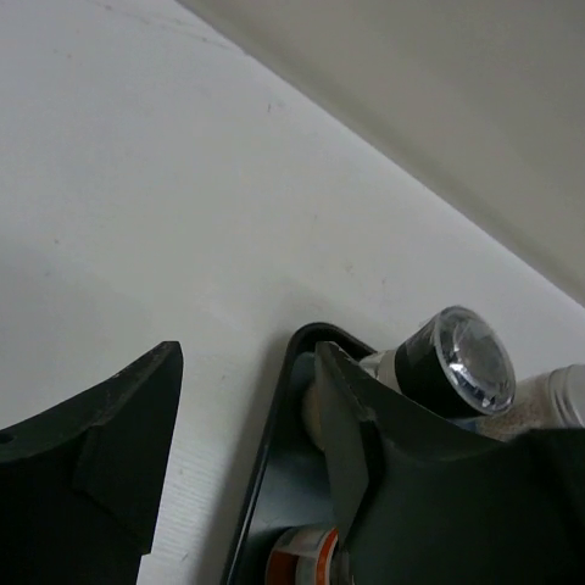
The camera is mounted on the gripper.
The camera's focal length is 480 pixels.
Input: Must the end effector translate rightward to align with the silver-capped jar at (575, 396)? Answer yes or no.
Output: yes
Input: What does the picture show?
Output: A black gripper reaches over a dark tray holding a few jars or containers on a white surface.
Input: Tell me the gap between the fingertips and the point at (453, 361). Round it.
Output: 6 inches
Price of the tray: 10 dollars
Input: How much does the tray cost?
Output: The tray costs 10 dollars.
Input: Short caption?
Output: Gripper over a tray of containers
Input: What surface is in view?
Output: It is a plain white surface with some small marks.
